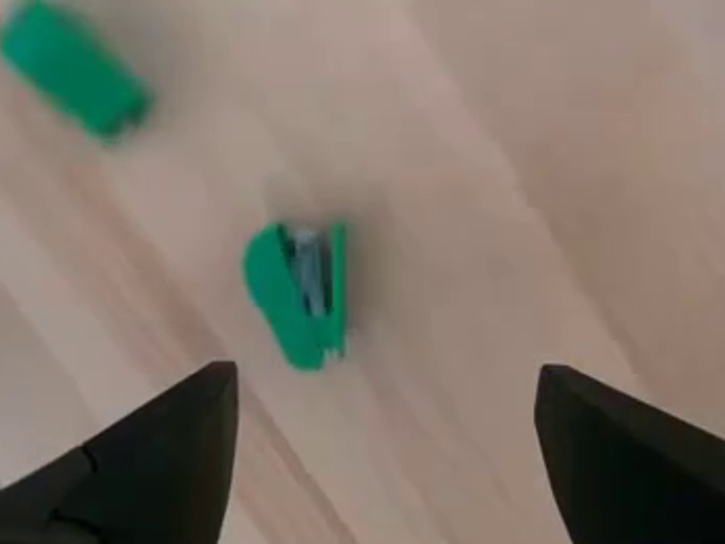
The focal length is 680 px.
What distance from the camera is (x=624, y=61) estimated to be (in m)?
0.171

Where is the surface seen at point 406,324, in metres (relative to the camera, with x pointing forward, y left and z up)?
(0.189, -0.012, -0.015)

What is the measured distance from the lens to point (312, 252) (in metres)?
0.174

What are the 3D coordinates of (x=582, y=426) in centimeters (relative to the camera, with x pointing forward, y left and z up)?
(9.0, -2.9, -2.1)

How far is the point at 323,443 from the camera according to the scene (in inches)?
7.78

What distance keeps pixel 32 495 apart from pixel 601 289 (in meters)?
0.155

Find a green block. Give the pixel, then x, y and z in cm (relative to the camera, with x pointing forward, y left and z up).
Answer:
(75, 63), at (16.4, 7.1, 5.2)

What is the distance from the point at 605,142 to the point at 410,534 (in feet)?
0.409

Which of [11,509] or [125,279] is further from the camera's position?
[125,279]

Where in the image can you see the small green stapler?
[298,293]

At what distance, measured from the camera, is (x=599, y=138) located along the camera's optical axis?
6.91 inches

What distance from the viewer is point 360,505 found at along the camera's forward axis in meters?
0.201

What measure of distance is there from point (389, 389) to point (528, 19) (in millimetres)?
105

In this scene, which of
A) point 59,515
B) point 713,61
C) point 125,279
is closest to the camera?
point 59,515

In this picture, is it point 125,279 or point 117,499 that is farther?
point 125,279

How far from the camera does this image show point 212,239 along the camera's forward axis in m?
0.188

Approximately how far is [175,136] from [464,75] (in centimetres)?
7.9

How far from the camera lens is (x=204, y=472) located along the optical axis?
8.6 centimetres

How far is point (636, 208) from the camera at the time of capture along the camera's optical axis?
0.178 metres
